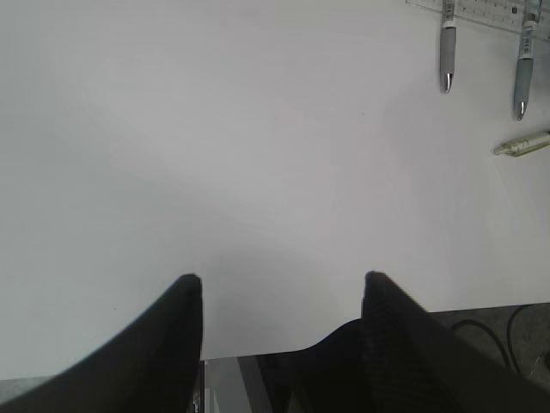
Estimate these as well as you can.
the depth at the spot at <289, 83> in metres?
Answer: Somewhere near 0.353 m.
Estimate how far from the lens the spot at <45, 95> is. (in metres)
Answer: That's 0.318 m.
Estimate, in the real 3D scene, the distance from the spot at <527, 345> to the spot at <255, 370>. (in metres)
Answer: That's roughly 0.808 m.
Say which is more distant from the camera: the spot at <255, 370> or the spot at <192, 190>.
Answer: The spot at <255, 370> is further away.
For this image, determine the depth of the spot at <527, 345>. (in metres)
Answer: Roughly 1.140 m.
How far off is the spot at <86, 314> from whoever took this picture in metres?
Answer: The spot at <86, 314> sits about 0.336 m away.
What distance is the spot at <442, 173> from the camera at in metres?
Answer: 0.389 m, roughly.
